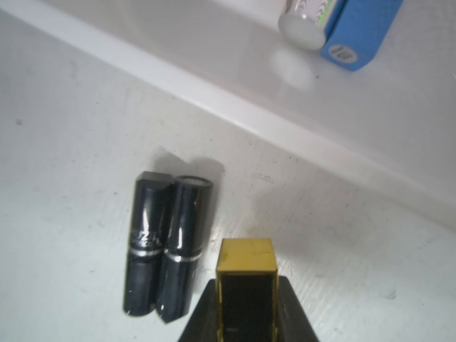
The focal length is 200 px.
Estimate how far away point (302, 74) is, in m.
0.10
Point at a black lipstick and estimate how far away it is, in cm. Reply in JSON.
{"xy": [154, 195], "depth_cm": 10.6}
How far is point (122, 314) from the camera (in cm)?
13.4
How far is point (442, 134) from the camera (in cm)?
10.2
